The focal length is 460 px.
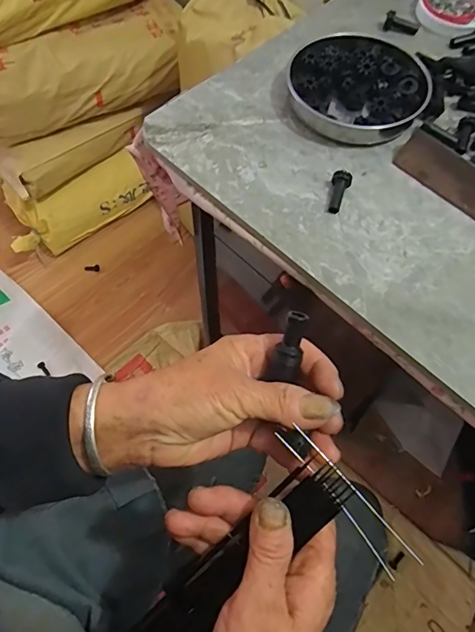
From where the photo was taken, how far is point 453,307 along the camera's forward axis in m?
0.370

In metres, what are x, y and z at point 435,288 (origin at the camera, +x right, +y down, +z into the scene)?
(0.164, -0.023, 0.378)

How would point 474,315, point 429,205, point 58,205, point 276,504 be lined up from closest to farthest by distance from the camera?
1. point 276,504
2. point 474,315
3. point 429,205
4. point 58,205

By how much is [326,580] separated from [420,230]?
0.293 m

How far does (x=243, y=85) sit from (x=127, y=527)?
18.33 inches

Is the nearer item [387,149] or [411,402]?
[387,149]

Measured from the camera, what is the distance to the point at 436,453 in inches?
39.89

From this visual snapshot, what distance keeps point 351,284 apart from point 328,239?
47 mm

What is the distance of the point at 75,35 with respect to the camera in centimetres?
100.7

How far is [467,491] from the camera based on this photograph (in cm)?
101.7

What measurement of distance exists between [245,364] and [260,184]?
0.689 feet

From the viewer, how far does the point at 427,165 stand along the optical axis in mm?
416

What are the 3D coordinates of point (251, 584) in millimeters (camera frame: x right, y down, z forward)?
(7, 140, 238)

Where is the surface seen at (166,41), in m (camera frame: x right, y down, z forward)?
(-0.169, -0.656, 1.090)

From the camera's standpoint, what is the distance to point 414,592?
0.945m

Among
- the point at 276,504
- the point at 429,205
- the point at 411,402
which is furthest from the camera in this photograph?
the point at 411,402

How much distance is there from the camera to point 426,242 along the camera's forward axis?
39.9cm

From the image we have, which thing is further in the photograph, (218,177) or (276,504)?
(218,177)

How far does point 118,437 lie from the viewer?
257mm

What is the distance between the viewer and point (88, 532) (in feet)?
1.420

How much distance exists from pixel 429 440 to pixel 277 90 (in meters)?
0.832

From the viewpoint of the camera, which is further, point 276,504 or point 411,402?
point 411,402

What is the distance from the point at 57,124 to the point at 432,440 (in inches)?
43.99
